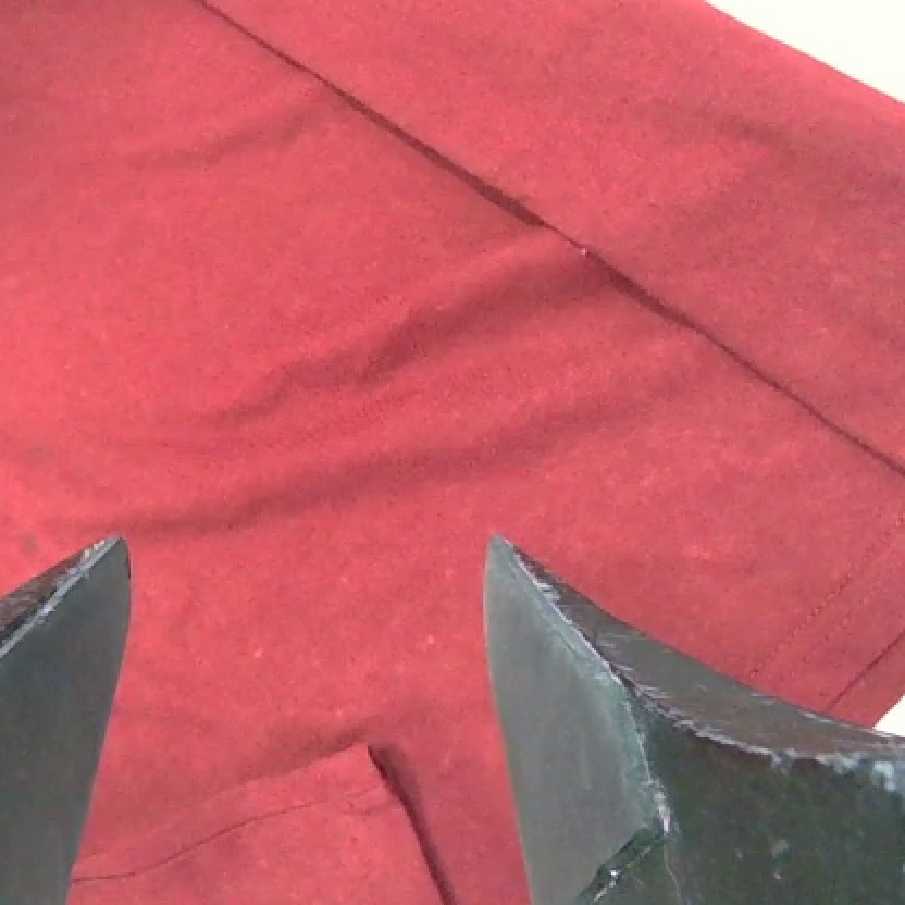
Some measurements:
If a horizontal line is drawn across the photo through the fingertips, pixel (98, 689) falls below it.
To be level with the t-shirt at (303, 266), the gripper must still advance 0.148 meters.
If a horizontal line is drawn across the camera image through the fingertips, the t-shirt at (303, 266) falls above it.
